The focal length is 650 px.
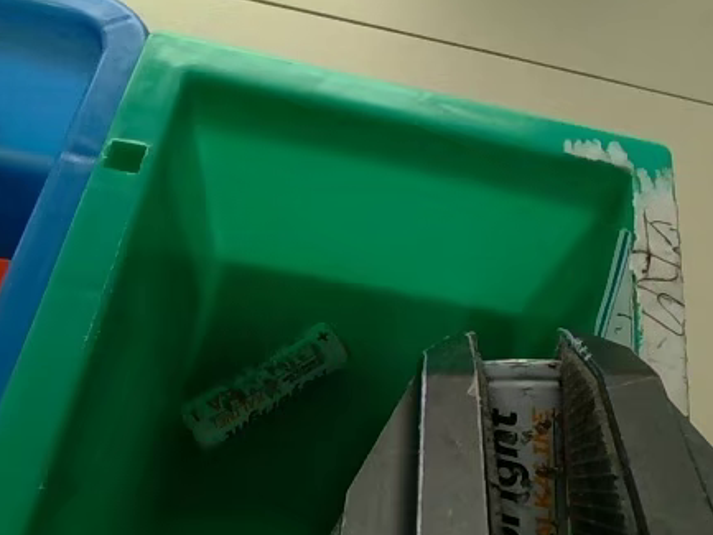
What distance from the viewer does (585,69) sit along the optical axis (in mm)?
282

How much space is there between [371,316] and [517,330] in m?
0.046

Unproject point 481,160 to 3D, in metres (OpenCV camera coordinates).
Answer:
(0.029, -0.025, 0.150)

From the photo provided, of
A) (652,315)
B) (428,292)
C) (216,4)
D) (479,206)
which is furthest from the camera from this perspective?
(216,4)

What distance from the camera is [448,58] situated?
0.885ft

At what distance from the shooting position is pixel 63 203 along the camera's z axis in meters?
0.134

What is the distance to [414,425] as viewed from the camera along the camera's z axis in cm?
7.2

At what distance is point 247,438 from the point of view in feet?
0.597

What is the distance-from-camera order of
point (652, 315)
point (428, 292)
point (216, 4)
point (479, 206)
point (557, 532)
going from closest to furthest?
point (557, 532) < point (652, 315) < point (479, 206) < point (428, 292) < point (216, 4)

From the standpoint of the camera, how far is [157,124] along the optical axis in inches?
5.32

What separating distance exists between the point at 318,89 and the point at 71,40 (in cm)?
7.0

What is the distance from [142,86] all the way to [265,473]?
0.340 ft

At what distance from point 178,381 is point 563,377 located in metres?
0.121

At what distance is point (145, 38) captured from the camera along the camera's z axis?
0.156 m

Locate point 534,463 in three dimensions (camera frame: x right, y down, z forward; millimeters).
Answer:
(24, 26, 84)

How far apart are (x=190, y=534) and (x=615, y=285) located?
0.405ft

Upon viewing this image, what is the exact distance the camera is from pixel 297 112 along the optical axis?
0.483 ft

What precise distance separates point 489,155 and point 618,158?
0.096 feet

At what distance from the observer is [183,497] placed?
0.173 metres

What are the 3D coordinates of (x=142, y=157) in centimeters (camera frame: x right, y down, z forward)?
(-4.2, -2.1, 13.2)

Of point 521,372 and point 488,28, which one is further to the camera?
point 488,28

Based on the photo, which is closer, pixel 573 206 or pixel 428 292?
pixel 573 206

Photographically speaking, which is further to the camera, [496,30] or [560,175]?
[496,30]
